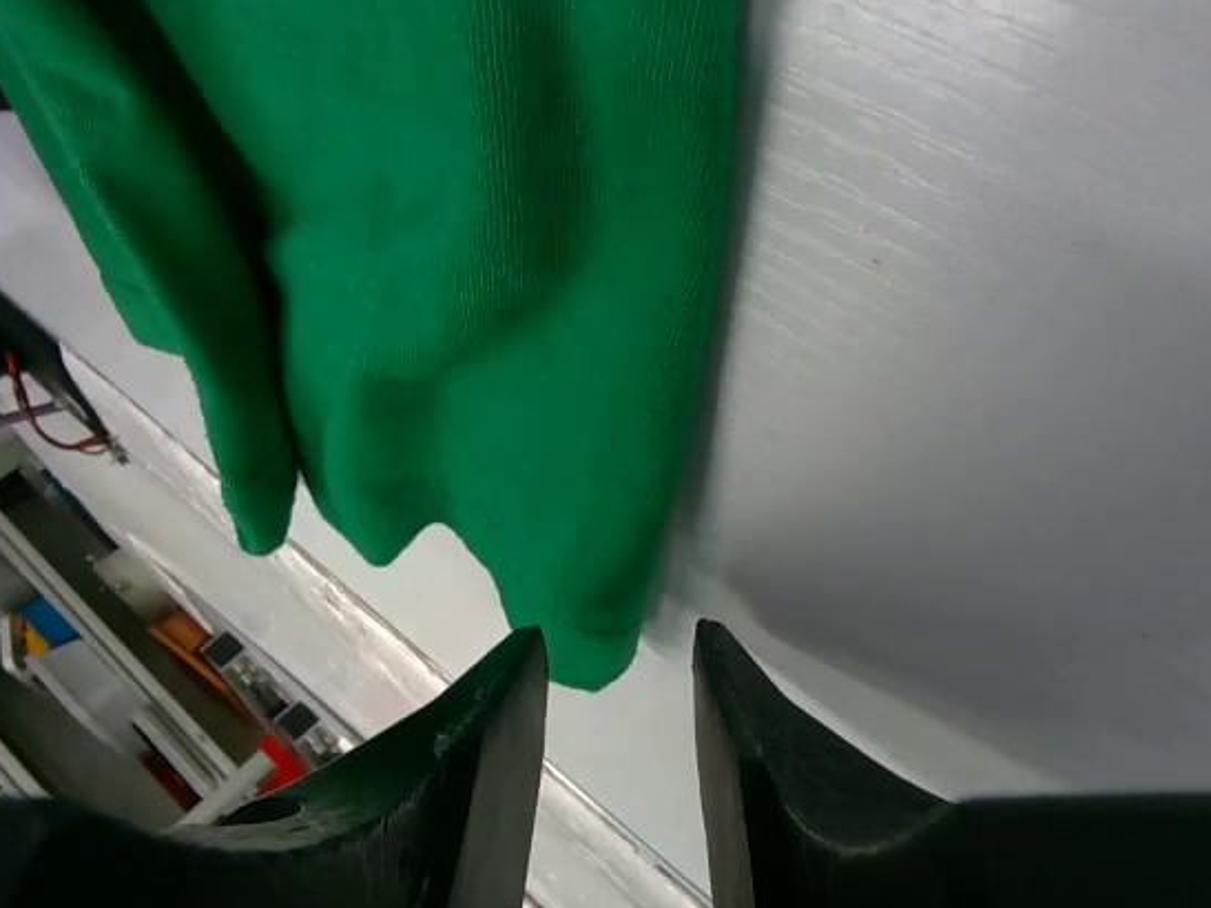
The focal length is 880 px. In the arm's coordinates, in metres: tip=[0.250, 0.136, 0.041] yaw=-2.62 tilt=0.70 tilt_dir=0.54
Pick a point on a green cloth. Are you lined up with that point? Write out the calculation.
Green cloth: at (448, 258)
Spot straight below the gripper: (658, 604)
Gap right in the image ≈ -0.025 m
Gap up in the image ≈ 0.064 m
Image right, in the arm's axes = (cos(yaw), sin(yaw)) = (cos(-2.62), sin(-2.62)) = (-0.867, -0.498)
Image up, in the arm's axes = (-sin(yaw), cos(yaw)) = (0.498, -0.867)
Move = gap right * image right + gap up * image up = -0.025 * (-0.867, -0.498) + 0.064 * (0.498, -0.867) = (0.054, -0.043) m
Goal = tip + move = (0.250, 0.136) + (0.054, -0.043) = (0.304, 0.093) m
Length of the move = sqrt(0.054^2 + (-0.043)^2) = 0.069 m
Lined up (within 0.02 m)? 0.069 >= 0.02, so no
